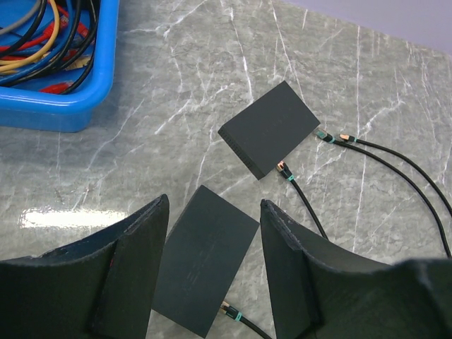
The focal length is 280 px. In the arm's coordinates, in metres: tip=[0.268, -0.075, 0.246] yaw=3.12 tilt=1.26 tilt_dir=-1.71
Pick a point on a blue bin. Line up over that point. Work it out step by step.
Blue bin: at (25, 109)
Where the gripper would land: (156, 243)
Error right in the image: about -0.138 m
Error up in the image: about 0.096 m
Image right, in the arm's axes = (cos(yaw), sin(yaw)) = (cos(3.12), sin(3.12)) = (-1.000, 0.022)
Image up, in the arm's axes = (-sin(yaw), cos(yaw)) = (-0.022, -1.000)
Move = error right * image right + error up * image up = -0.138 * (-1.000, 0.022) + 0.096 * (-0.022, -1.000) = (0.136, -0.099) m
New position = tip + move = (0.268, -0.075) + (0.136, -0.099) = (0.404, -0.174) m
Length of the move = sqrt(0.136^2 + (-0.099)^2) = 0.168 m
Lined up before moving (within 0.02 m)? 0.168 >= 0.02, so no
